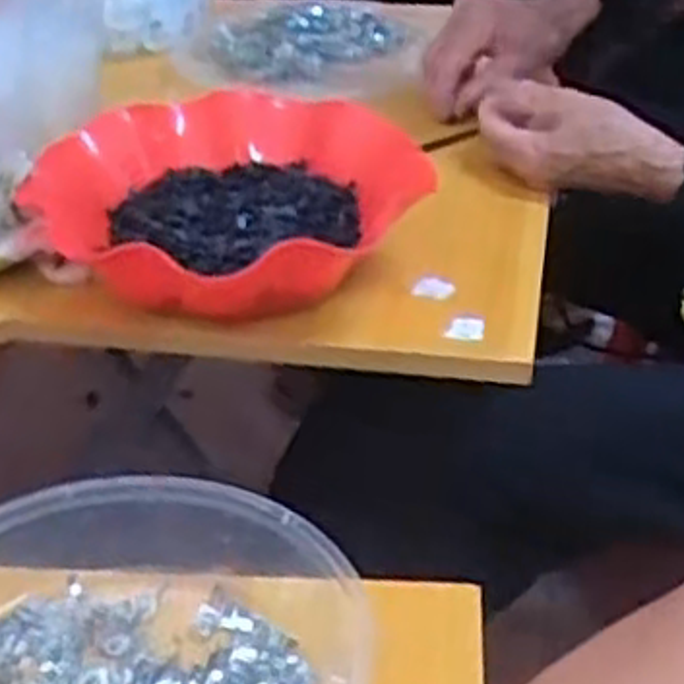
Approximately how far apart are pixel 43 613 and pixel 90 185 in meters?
0.315

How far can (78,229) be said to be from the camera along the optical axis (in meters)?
0.693

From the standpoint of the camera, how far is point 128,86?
1.067 metres

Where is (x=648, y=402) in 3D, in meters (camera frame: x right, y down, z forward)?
(0.184, 0.036, 0.737)

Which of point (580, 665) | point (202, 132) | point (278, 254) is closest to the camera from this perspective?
point (580, 665)

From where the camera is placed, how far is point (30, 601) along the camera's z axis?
509mm

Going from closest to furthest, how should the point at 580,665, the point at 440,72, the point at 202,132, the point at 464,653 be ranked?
the point at 580,665, the point at 464,653, the point at 202,132, the point at 440,72

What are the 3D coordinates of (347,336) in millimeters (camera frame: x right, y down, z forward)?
(3, -3, 676)

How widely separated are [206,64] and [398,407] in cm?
41.6

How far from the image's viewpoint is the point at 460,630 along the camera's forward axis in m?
0.501

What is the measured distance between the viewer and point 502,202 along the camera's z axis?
813mm

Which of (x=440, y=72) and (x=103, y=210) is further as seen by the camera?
(x=440, y=72)

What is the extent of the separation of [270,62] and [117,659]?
0.625 m

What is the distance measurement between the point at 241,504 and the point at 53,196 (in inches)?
10.91

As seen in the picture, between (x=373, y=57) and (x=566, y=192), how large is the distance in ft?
0.980

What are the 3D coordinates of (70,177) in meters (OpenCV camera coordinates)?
(-0.160, -0.097, 0.730)

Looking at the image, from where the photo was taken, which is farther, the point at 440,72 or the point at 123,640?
the point at 440,72

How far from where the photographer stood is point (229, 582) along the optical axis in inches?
20.31

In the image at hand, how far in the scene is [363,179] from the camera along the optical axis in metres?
0.791

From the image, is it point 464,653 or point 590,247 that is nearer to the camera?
point 464,653

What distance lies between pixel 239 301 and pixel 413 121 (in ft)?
1.178

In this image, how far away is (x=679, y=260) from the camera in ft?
2.529

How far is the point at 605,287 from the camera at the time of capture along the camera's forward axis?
843 mm
